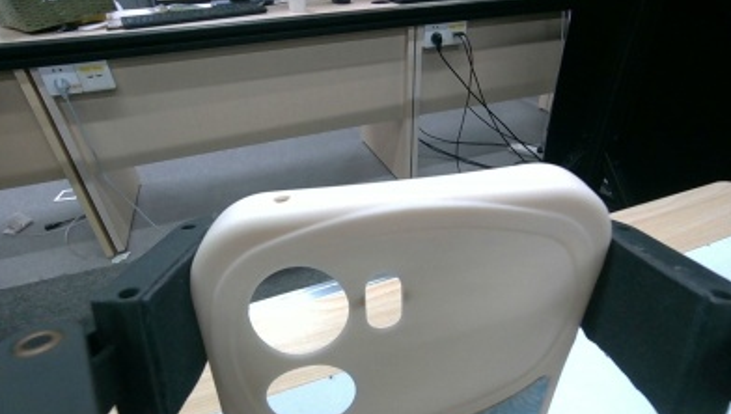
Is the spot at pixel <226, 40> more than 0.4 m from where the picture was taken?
yes
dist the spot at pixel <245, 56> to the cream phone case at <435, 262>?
1.457 m
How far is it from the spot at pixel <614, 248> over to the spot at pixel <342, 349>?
0.060 m
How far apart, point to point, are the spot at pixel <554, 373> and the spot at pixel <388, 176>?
1.874 m
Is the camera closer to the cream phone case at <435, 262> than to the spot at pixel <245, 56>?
yes
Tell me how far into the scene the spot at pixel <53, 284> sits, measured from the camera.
1.448 m
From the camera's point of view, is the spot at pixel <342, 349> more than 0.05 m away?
yes
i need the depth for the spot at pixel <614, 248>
0.082 m
